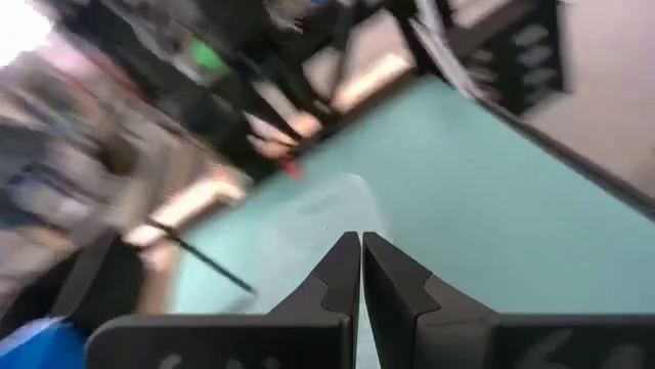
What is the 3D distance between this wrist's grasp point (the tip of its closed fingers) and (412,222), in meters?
0.306

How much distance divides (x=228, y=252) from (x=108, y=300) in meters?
0.283

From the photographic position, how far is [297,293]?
0.065 meters

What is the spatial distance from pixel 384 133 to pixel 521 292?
324 mm

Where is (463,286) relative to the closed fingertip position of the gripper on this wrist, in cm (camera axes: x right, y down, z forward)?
(11.9, 7.7, 21.2)

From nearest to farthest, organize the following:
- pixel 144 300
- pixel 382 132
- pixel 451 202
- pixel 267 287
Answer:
pixel 144 300, pixel 451 202, pixel 267 287, pixel 382 132

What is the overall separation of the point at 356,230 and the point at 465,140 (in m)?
0.189

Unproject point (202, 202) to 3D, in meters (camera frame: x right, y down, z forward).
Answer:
(-0.255, 0.029, 0.658)

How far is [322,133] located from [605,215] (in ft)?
1.426

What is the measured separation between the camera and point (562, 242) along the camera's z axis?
0.986 ft

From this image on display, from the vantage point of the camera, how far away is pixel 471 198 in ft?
1.253

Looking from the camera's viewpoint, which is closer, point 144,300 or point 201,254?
point 144,300

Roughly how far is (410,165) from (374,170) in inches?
2.31

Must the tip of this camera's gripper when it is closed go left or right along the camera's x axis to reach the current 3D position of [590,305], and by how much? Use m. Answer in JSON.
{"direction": "right", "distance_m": 0.196}

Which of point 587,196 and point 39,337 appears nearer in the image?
point 39,337

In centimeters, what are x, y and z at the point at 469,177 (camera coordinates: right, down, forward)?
(16.9, -1.2, 40.2)

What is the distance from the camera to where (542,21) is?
550mm

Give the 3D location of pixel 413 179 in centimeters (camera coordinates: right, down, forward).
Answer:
(11.2, -1.0, 44.6)

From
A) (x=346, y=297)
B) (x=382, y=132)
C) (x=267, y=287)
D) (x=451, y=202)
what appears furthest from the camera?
(x=382, y=132)

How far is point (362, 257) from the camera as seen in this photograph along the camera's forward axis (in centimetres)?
8.9

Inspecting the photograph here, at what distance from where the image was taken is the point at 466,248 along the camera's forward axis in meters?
0.345

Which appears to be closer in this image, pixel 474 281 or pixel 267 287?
pixel 474 281

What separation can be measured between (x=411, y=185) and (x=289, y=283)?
21.0cm

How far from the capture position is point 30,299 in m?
0.352

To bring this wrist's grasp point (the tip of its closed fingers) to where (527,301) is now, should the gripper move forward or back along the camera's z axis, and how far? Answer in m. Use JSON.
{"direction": "forward", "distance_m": 0.175}

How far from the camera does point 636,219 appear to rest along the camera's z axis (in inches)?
11.07

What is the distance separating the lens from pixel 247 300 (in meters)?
0.461
